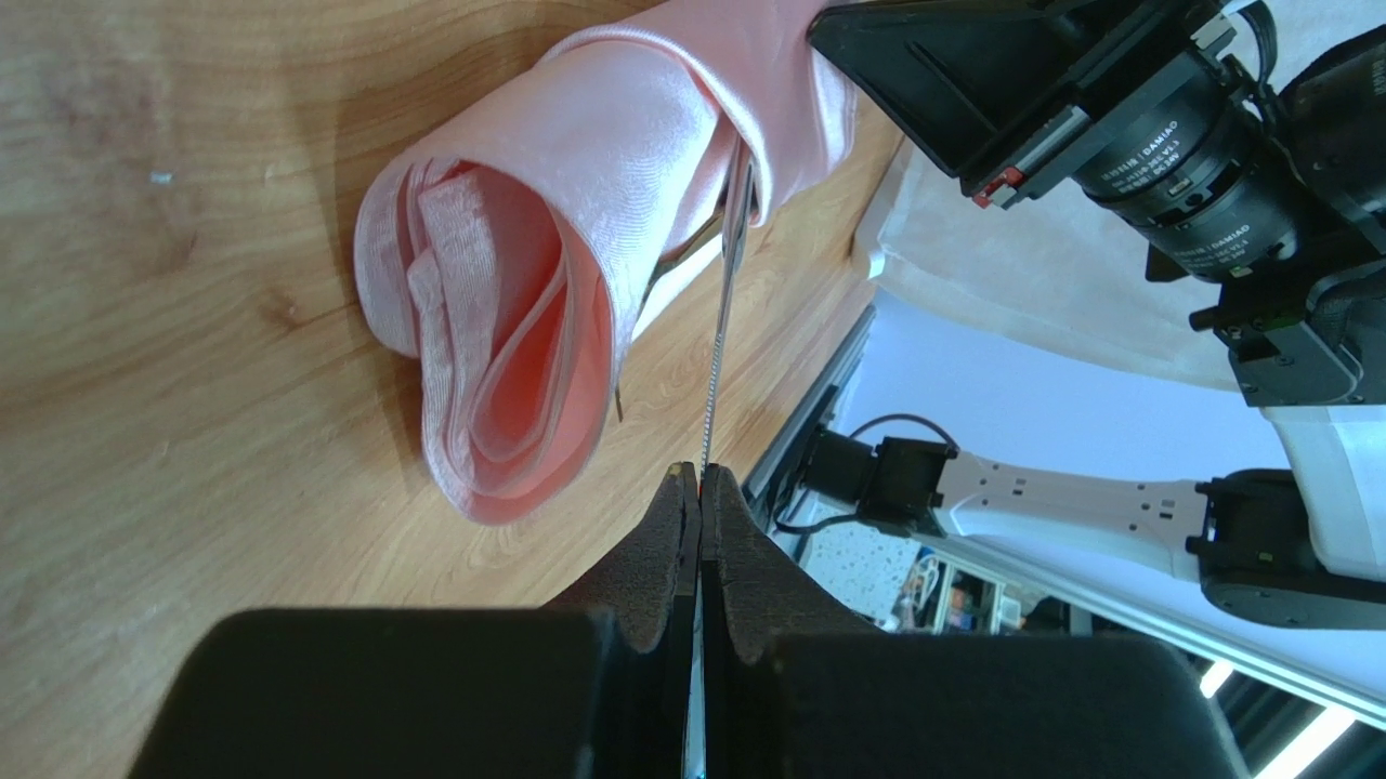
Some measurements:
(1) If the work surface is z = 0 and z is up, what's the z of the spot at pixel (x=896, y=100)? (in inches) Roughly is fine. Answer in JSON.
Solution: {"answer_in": 2}
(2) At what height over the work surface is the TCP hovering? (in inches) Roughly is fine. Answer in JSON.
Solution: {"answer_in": 2}
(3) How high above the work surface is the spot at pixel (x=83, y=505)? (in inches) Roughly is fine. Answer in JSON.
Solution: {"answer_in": 0}
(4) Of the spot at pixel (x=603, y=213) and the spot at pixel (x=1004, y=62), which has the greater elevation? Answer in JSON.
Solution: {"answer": "spot at pixel (x=1004, y=62)"}
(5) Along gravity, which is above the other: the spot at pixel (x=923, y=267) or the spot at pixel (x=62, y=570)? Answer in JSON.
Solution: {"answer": "spot at pixel (x=923, y=267)"}
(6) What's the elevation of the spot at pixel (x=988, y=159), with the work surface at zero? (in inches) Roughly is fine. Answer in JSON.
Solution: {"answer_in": 3}
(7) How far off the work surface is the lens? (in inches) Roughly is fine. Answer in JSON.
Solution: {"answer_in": 4}
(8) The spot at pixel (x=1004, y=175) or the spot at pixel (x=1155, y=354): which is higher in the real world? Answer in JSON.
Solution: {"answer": "spot at pixel (x=1155, y=354)"}
